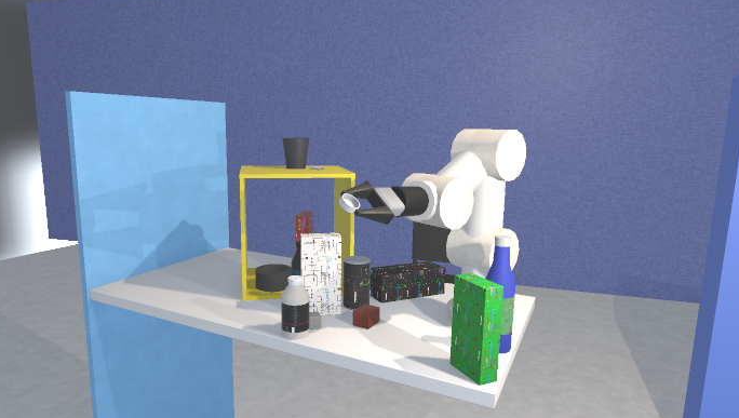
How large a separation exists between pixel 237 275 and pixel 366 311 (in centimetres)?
51.8

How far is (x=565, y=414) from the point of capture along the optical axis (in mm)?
2222

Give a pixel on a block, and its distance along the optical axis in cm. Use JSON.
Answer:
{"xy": [366, 315], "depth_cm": 106.1}

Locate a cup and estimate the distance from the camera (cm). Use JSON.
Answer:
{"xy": [295, 152], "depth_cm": 132.0}

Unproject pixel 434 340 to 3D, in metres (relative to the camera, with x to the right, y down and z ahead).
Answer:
(0.136, 0.277, 1.020)

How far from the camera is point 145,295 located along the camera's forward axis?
123.2cm

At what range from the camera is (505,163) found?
102.7 centimetres

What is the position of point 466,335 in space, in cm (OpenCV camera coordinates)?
(17.2, 22.6, 87.1)

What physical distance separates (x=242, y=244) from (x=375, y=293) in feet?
1.187

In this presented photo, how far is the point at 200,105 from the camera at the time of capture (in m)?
1.569

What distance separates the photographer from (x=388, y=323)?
1.102 meters

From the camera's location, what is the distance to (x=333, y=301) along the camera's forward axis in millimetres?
1136

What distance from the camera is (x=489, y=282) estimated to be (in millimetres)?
854

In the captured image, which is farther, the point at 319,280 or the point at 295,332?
the point at 319,280

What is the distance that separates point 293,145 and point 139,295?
1.855 ft

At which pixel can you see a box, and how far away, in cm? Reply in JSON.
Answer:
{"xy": [322, 271], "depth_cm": 111.8}

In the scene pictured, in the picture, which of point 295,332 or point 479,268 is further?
point 479,268

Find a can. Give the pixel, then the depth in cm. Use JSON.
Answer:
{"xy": [355, 282], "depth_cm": 115.9}

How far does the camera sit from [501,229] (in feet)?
3.507

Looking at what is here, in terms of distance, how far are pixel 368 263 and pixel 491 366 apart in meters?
0.409
